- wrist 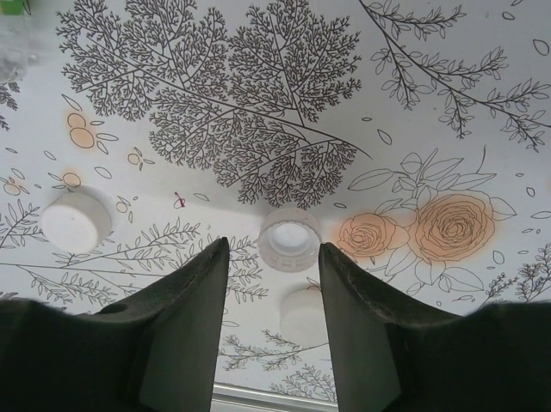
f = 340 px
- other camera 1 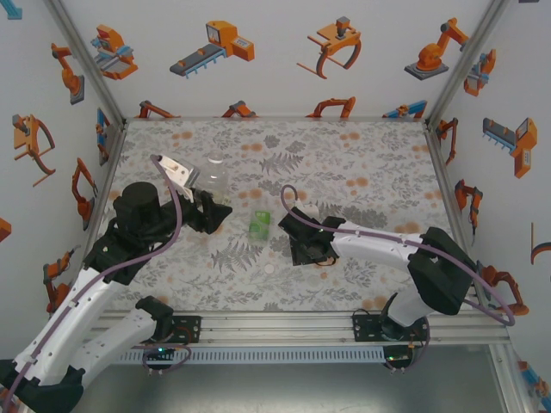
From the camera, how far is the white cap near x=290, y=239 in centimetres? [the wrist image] 15.7
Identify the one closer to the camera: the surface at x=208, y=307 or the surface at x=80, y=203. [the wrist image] surface at x=208, y=307
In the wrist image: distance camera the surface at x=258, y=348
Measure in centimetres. 21.3
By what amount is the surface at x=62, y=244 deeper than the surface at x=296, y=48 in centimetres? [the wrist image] 3.8
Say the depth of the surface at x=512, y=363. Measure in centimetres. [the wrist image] 3.2
